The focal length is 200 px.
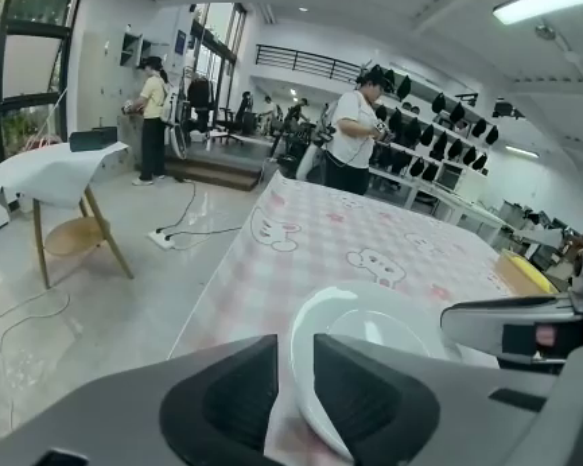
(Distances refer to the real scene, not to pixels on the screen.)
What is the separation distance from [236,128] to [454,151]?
4.108m

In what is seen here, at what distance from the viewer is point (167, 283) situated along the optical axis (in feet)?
3.353

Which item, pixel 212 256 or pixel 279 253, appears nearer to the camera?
pixel 279 253

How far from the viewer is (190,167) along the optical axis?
264.3cm

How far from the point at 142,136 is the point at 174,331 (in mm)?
2372

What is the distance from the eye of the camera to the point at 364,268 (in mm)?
262

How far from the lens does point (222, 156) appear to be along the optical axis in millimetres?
3130

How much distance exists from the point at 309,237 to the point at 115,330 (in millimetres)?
993

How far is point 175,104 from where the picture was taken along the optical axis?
2.078m

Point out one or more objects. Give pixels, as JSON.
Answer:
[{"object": "plate", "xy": [381, 331]}]

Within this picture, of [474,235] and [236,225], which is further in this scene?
[236,225]

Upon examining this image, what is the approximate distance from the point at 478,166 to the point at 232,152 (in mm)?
3920

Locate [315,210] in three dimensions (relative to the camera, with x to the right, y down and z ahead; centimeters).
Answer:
(4.8, -4.4, 39.8)

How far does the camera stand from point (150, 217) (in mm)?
1566

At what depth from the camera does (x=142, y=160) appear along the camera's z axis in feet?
6.956

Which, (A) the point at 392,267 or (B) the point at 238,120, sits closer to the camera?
(A) the point at 392,267

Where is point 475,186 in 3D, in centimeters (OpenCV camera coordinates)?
(161.7, -41.9, 140.7)

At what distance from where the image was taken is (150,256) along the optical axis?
116.5cm
